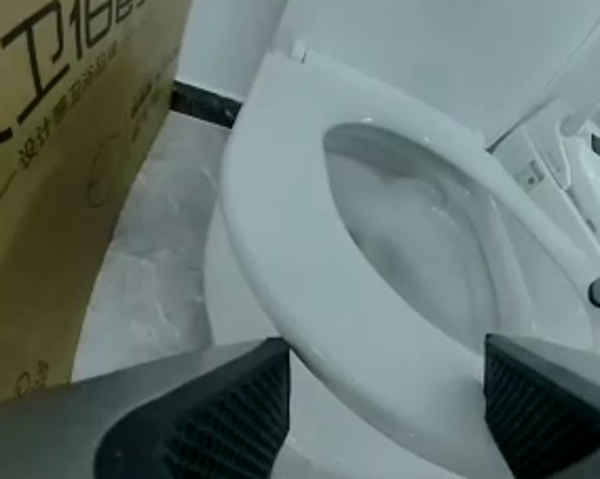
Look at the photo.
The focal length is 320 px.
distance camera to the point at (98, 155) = 41 cm
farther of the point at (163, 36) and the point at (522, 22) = The point at (163, 36)
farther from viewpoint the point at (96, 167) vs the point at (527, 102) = The point at (96, 167)
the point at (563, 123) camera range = 54 cm
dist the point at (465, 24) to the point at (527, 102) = 16 cm
